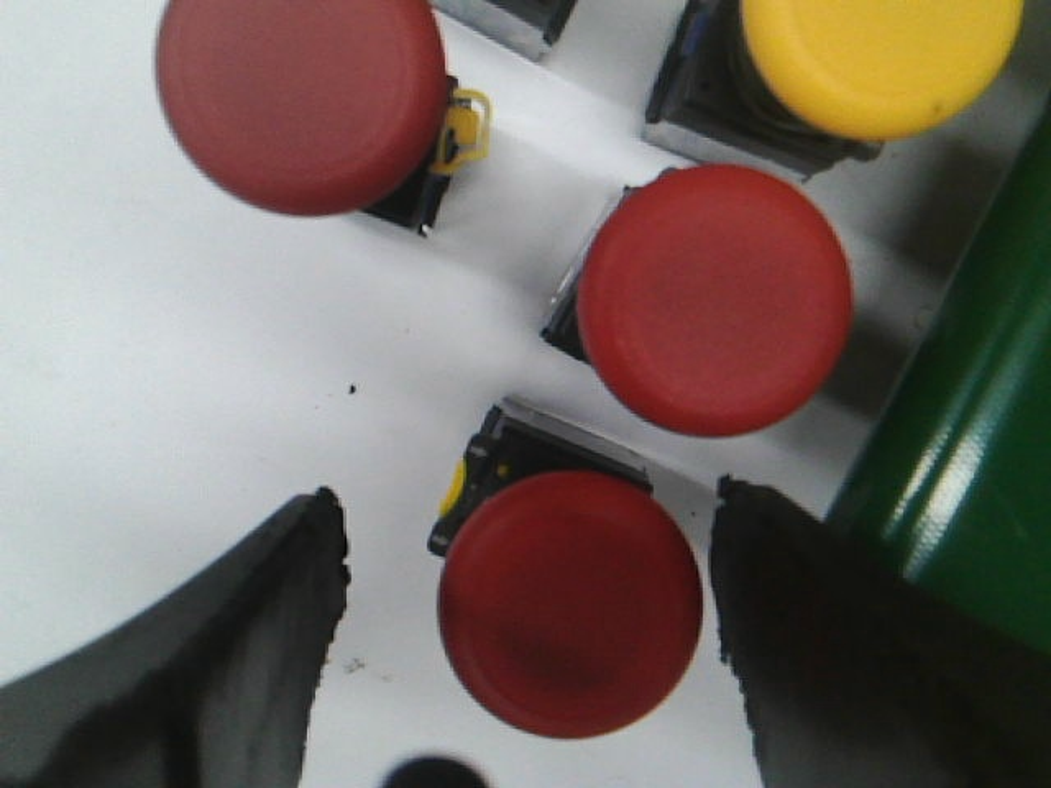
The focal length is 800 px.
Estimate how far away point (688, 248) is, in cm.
11.0
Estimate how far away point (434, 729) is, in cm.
19.3
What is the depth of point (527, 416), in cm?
17.3
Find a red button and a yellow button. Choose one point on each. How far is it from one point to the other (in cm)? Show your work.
Red button: at (570, 590), depth ≈ 11.3 cm
Yellow button: at (871, 69), depth ≈ 10.9 cm
Offset across the image ≈ 8.2 cm
Depth offset = 11.3 - 10.9 = 0.4 cm
Total distance = √(offset across the image² + depth offset²) = √(8.2² + 0.4²) = 8.2 cm
